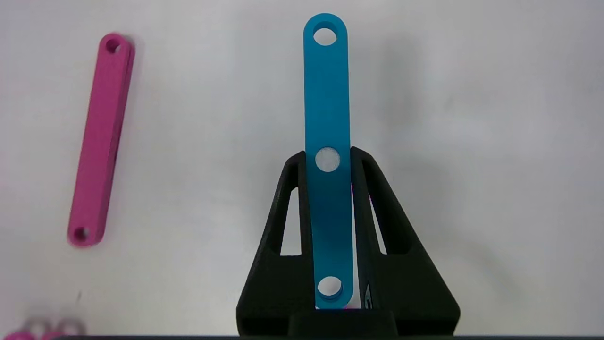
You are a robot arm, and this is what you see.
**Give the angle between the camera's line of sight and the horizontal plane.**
Roughly 84°.

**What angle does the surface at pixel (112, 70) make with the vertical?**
Roughly 88°.

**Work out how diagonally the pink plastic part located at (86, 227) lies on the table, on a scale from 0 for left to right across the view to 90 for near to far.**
Roughly 82°.

